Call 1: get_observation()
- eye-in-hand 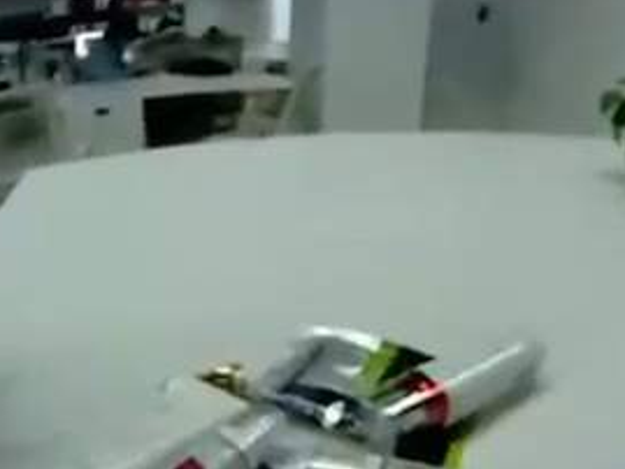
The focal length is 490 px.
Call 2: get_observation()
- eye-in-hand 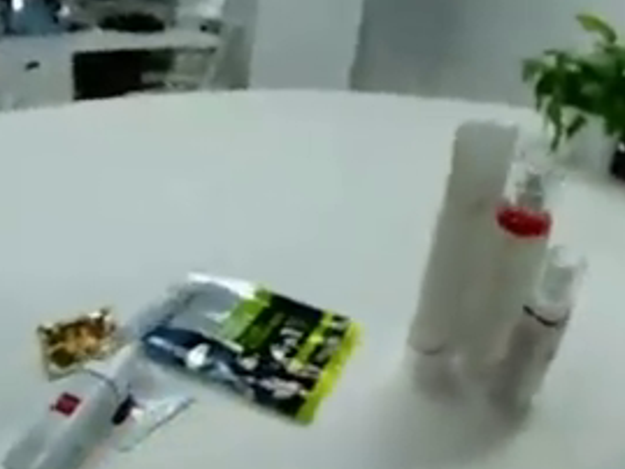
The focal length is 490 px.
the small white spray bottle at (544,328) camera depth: 0.9 feet.
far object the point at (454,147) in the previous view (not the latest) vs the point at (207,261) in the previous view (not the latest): The point at (454,147) in the previous view (not the latest).
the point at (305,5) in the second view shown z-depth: 9.3 feet.
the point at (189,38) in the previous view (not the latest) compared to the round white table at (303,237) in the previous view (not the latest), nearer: The round white table at (303,237) in the previous view (not the latest).
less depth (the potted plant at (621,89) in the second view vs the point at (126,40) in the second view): The potted plant at (621,89) in the second view.
